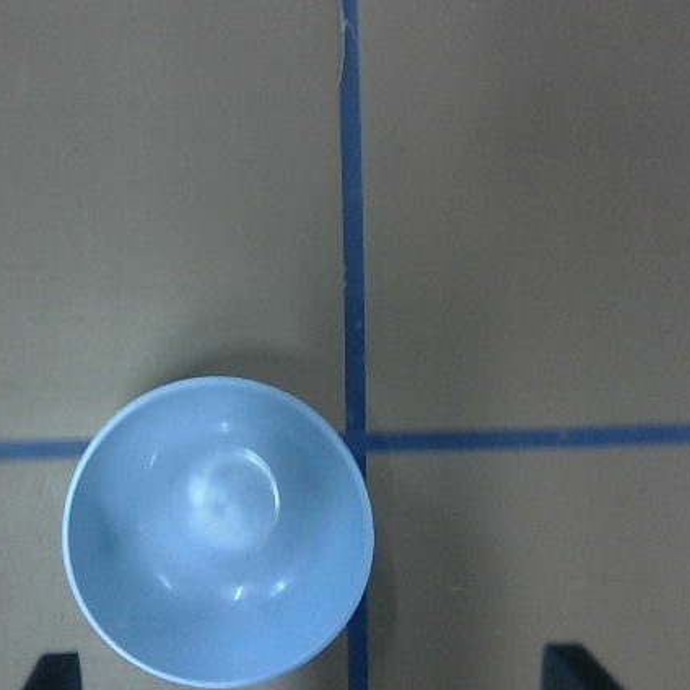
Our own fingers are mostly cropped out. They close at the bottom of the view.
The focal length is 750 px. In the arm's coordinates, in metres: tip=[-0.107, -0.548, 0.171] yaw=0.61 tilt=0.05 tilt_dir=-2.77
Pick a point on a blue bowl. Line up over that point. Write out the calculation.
Blue bowl: at (220, 528)
Spot straight below the gripper: (294, 489)
Error right in the picture ≈ -0.033 m
Error up in the picture ≈ -0.019 m
Picture right, in the arm's axes = (cos(yaw), sin(yaw)) = (cos(0.61), sin(0.61)) = (0.820, 0.573)
Picture up, in the arm's axes = (-sin(yaw), cos(yaw)) = (-0.573, 0.820)
Move = error right × picture right + error up × picture up = -0.033 × (0.820, 0.573) + (-0.019) × (-0.573, 0.820) = (-0.016, -0.034) m
New position = tip + move = (-0.107, -0.548) + (-0.016, -0.034) = (-0.123, -0.582) m
Length of the move = √((-0.016)² + (-0.034)²) = 0.038 m
Lined up already (within 0.02 m)? 0.038 ≥ 0.02, so no
